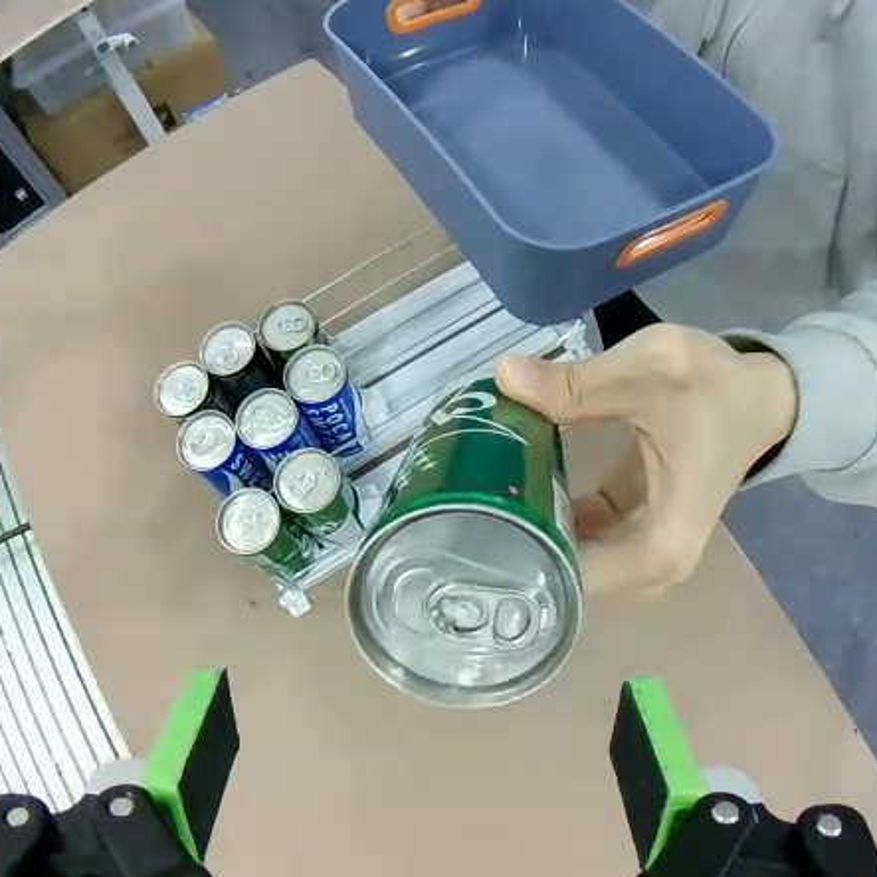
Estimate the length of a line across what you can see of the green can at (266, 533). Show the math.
True span ≈ 4.2 cm
Endpoints: (244, 556), (283, 517)
Span in pixels = √((283 − 244)² + (556 − 517)²) = 55 px
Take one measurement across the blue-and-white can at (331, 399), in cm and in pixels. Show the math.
True span ≈ 4.6 cm
Endpoints: (305, 416), (354, 386)
Span in pixels = √((354 − 305)² + (416 − 386)²) = 57 px
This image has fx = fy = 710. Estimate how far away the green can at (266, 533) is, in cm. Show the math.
Depth = focal length × true span / span in pixels = 710 × 4.2 / 55 = 54.2 cm
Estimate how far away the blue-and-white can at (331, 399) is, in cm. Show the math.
Depth = focal length × true span / span in pixels = 710 × 4.6 / 57 = 57.3 cm
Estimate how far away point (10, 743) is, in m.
0.778
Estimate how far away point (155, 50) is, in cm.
158.9
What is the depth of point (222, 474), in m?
0.561
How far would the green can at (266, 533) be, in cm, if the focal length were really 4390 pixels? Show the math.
Depth = focal length × true span / span in pixels = 4390 × 4.2 / 55 = 335.2 cm
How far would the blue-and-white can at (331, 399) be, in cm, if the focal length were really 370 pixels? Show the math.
Depth = focal length × true span / span in pixels = 370 × 4.6 / 57 = 29.9 cm
